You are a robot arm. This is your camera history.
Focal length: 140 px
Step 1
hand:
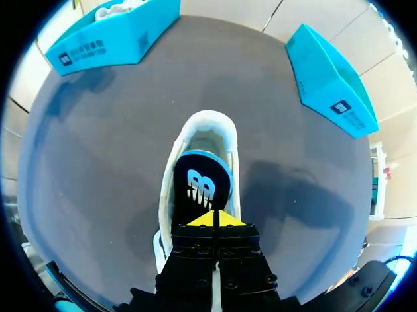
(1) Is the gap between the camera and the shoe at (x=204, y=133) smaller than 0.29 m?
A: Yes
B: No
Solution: A
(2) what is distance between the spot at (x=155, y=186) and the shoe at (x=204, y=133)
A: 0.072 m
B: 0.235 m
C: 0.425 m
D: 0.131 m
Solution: D
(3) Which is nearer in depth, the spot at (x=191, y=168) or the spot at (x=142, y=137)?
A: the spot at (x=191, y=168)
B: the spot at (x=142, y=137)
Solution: A
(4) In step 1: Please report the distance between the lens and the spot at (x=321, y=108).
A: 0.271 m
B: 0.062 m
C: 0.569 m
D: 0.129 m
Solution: A
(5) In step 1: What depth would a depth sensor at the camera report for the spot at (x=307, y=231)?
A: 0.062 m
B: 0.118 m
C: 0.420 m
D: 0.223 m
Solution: D
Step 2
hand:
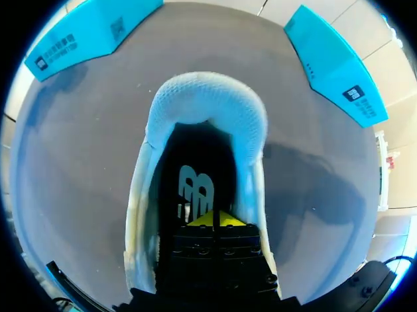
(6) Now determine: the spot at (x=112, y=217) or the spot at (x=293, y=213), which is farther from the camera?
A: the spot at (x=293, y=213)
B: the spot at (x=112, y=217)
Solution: A
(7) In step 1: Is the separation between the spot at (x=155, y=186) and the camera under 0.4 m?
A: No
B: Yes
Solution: B
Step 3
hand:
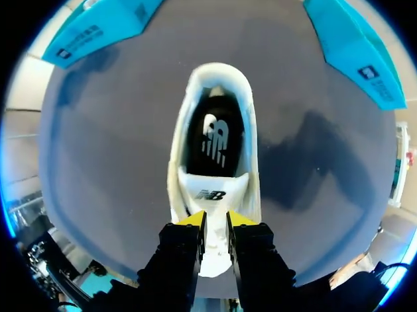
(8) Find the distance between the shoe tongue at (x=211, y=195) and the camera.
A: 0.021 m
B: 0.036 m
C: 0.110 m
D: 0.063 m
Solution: C
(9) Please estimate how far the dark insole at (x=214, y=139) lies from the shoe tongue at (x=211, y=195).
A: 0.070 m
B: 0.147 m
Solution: A
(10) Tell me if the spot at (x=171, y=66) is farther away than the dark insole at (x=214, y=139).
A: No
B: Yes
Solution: B
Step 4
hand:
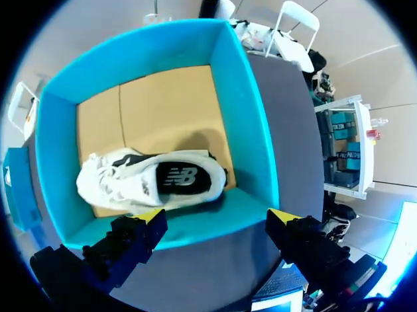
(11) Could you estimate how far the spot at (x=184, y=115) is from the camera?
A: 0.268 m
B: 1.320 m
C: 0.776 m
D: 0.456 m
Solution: A
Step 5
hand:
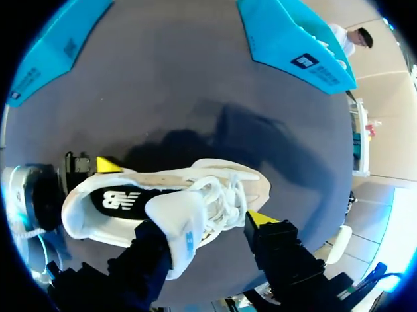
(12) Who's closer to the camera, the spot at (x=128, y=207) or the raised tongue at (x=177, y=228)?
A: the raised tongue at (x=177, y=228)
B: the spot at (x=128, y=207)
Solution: A
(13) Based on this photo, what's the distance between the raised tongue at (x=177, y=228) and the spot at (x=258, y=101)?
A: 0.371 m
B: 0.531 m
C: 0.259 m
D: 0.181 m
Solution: C
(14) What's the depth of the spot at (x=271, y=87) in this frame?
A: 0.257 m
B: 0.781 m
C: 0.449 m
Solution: A
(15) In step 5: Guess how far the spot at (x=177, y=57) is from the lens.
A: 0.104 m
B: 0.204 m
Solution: B
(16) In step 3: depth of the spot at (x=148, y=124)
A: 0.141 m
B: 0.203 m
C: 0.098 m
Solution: B
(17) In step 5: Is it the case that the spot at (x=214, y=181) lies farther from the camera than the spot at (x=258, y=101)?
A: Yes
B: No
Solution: B
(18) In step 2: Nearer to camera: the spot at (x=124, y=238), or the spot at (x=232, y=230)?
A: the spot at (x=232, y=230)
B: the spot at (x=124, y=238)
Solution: A
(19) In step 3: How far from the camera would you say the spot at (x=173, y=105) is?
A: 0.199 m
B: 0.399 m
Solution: A
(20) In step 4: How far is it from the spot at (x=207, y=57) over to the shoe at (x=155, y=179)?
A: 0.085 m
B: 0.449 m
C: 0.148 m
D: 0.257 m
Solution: D
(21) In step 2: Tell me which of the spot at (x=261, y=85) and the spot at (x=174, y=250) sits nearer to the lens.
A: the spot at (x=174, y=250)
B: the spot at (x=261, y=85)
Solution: A
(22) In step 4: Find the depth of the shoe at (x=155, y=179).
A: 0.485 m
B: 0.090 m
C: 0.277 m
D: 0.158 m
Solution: D
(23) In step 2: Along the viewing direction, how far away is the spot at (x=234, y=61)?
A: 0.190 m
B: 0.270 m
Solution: A
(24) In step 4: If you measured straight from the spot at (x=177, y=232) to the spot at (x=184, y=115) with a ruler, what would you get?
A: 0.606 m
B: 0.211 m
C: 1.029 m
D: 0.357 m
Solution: B
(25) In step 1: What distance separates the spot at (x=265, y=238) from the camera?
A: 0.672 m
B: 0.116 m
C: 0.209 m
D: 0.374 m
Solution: C
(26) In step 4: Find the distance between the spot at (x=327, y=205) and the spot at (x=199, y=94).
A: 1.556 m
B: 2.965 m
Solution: A
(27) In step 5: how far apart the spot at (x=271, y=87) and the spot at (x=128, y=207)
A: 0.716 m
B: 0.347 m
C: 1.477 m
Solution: B
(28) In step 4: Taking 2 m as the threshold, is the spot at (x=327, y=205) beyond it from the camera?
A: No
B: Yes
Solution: A
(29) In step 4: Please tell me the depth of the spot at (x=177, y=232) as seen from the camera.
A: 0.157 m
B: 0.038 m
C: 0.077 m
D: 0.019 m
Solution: A
